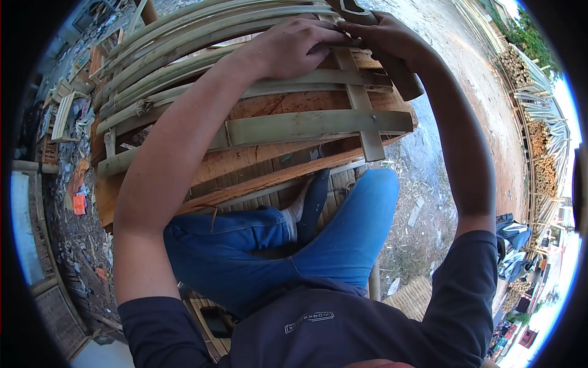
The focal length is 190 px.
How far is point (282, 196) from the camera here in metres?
0.588

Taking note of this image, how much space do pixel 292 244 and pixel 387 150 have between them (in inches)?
45.73

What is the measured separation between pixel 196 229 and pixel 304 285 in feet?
0.981

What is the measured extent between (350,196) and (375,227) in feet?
0.387

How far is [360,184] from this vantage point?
1.794 ft

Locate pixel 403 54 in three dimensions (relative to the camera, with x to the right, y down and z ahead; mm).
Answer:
(139, -181, 174)

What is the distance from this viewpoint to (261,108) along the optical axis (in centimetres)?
22.9

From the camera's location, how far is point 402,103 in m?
0.257

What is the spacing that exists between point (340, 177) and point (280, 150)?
1.340 feet

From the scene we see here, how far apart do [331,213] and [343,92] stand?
0.425 metres

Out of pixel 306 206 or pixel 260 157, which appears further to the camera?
pixel 306 206

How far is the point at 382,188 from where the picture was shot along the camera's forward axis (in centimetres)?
52.1

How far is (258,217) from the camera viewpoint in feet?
1.717

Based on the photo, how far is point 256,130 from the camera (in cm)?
20.4

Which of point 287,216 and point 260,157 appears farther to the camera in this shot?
point 287,216

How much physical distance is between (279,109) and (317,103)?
0.052m

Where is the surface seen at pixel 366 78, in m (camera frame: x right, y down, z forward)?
(0.095, -0.156, 0.220)

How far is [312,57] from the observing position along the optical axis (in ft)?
0.621

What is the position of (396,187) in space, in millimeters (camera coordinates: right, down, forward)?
(315, -9, 550)

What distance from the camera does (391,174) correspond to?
55.3cm
